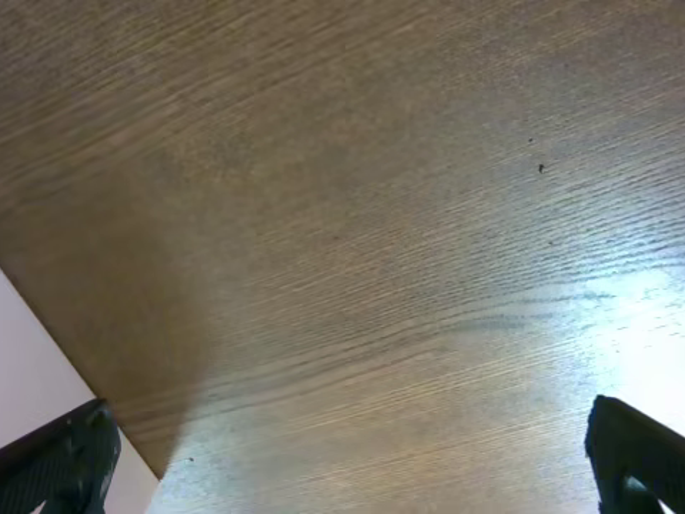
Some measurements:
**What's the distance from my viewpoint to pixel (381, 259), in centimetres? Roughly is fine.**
about 26 cm

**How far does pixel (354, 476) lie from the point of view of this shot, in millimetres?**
about 318 mm

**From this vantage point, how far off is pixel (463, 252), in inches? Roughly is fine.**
about 10 in

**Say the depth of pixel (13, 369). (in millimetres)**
about 255 mm

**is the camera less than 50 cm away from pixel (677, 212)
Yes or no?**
yes

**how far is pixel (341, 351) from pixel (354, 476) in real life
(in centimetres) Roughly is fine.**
about 10 cm

